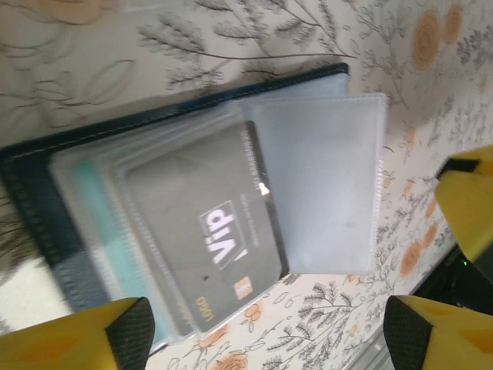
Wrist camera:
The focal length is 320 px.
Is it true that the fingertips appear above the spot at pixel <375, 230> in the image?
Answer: No.
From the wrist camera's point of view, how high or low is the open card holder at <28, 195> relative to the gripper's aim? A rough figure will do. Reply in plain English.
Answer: Looking through the wrist camera, the vertical separation between the gripper's forward line and the open card holder at <28, 195> is 3 cm up.
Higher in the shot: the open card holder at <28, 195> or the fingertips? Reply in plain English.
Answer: The open card holder at <28, 195> is higher in the shot.
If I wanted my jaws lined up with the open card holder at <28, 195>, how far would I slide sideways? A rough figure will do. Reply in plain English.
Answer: Compared with the fingertips, the open card holder at <28, 195> sits off to the side by 7 cm left.
